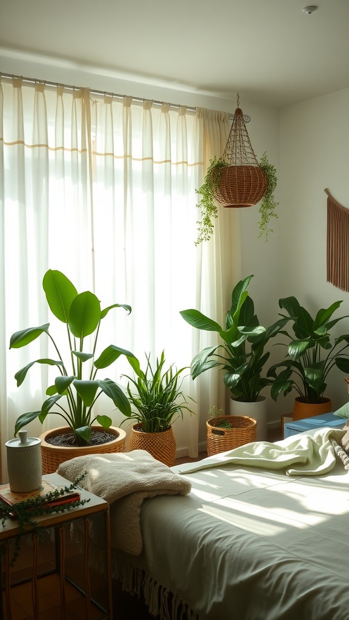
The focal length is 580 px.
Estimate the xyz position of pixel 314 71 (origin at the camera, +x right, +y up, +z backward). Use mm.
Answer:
(1025, 1743, -4211)

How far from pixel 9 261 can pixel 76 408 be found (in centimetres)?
105

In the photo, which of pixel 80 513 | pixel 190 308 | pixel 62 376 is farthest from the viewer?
pixel 190 308

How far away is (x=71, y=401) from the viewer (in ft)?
12.3

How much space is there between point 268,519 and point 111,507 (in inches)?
24.9

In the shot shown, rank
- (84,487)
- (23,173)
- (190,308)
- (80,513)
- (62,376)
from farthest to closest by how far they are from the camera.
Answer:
(190,308) > (23,173) > (62,376) > (84,487) > (80,513)

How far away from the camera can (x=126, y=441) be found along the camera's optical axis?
425 centimetres

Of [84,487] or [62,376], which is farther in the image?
[62,376]

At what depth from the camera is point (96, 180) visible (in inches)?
162

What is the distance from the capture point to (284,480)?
266cm

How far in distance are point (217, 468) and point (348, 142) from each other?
3.02 m

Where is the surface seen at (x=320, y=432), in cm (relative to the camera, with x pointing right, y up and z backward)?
(79, -66, -312)

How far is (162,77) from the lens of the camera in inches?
167

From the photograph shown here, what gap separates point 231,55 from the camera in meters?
3.84

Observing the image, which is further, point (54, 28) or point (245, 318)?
point (245, 318)

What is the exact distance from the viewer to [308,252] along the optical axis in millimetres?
5043

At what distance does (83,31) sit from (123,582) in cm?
298

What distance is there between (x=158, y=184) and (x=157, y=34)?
117 centimetres

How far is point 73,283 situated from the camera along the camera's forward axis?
4008 millimetres

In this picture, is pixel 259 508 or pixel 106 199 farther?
pixel 106 199

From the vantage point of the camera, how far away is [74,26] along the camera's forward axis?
3.35 m

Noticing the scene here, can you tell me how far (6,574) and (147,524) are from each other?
0.57m

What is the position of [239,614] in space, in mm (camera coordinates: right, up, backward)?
(210, -991, -1871)
